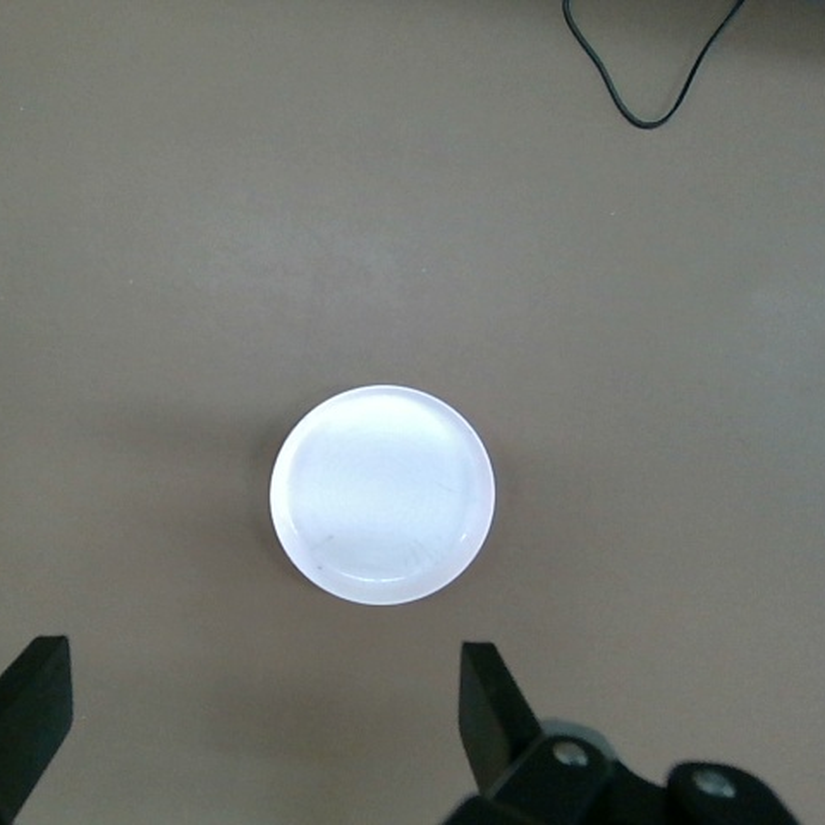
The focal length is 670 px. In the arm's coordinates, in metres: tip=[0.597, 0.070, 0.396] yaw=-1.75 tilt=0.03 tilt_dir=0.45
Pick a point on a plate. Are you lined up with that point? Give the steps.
Plate: at (382, 490)
Spot straight below the gripper: (307, 445)
Gap right in the image ≈ 0.063 m
Gap up in the image ≈ -0.039 m
Image right, in the arm's axes = (cos(yaw), sin(yaw)) = (cos(-1.75), sin(-1.75)) = (-0.178, -0.984)
Image up, in the arm's axes = (-sin(yaw), cos(yaw)) = (0.984, -0.178)
Move = gap right * image right + gap up * image up = 0.063 * (-0.178, -0.984) + (-0.039) * (0.984, -0.178) = (-0.050, -0.055) m
Goal = tip + move = (0.597, 0.070) + (-0.050, -0.055) = (0.547, 0.015) m
Length of the move = sqrt((-0.050)^2 + (-0.055)^2) = 0.074 m
Lined up (within 0.02 m)? 0.074 >= 0.02, so no
